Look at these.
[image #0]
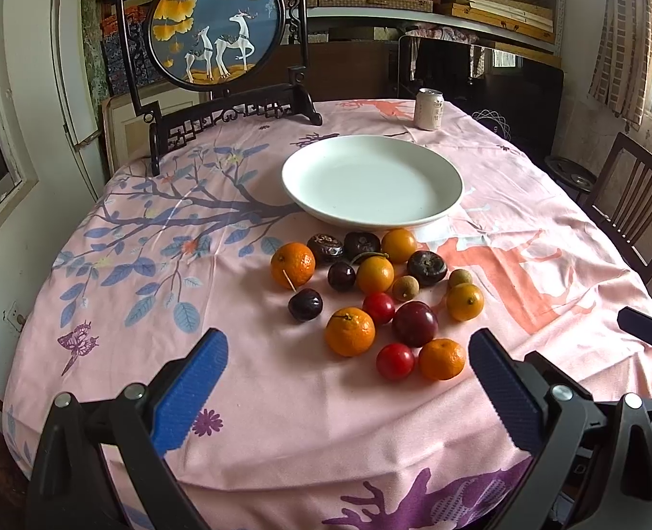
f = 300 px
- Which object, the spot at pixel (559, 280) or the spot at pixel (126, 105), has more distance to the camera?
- The spot at pixel (126, 105), it's more distant.
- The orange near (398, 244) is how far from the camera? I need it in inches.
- About 11.8 in from the camera.
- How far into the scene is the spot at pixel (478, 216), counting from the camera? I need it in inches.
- Approximately 14.3 in.
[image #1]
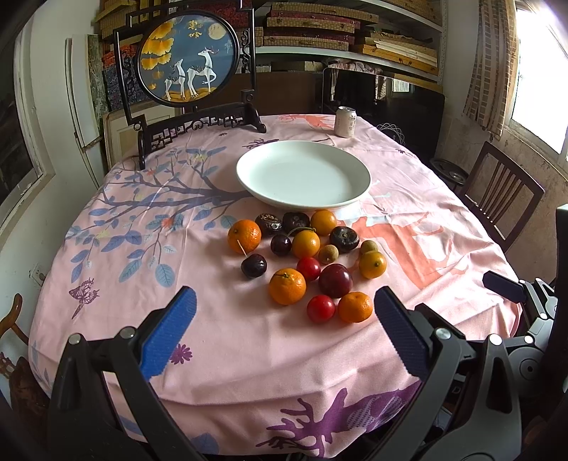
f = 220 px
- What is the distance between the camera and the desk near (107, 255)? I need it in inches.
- The depth is 10.6 in.
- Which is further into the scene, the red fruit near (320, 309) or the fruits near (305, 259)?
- Probably the fruits.
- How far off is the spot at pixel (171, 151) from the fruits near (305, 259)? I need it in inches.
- Somewhere around 19.8 in.
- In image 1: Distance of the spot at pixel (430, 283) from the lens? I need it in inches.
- The camera is 9.0 in from the spot at pixel (430, 283).
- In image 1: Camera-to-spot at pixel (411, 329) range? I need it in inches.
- 2.7 in.
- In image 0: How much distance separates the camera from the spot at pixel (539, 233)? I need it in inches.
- The camera is 13.0 in from the spot at pixel (539, 233).
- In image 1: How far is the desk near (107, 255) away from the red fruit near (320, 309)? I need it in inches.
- That's roughly 13.2 in.
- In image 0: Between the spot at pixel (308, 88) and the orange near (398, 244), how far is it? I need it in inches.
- I'd say 45.5 in.
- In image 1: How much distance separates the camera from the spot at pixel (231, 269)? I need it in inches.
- It's about 10.6 in away.
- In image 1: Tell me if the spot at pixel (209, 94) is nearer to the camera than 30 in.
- Yes
